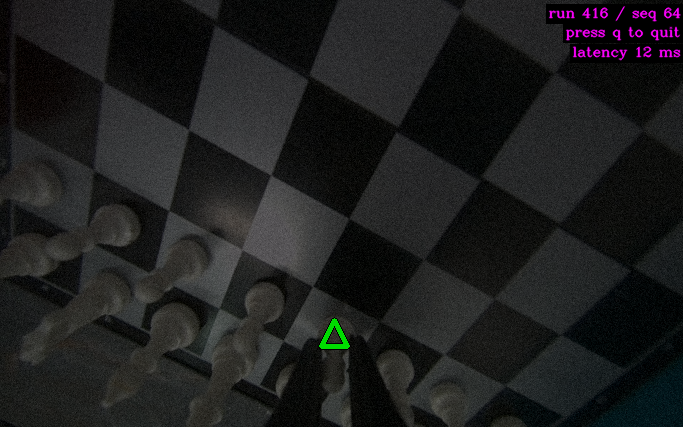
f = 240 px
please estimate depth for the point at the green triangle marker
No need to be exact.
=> 0.09 metres
